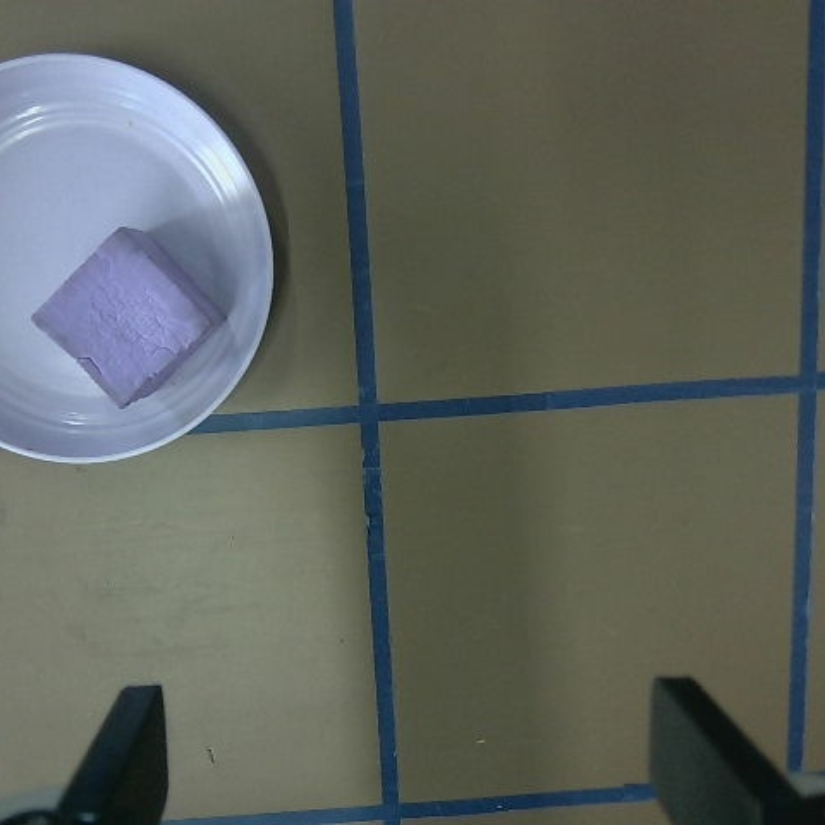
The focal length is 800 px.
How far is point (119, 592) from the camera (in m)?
0.441
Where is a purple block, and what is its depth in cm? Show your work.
Location: (126, 317)
Edges: (79, 267), (178, 365)
Size in pixels = sqrt((178 - 79)**2 + (365 - 267)**2) = 139 px
Physical size ~ 6.1 cm
Depth = focal length * physical size / size in pixels = 800 * 6.1 / 139 = 35.1 cm
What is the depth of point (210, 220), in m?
0.407
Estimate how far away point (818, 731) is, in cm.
46.1
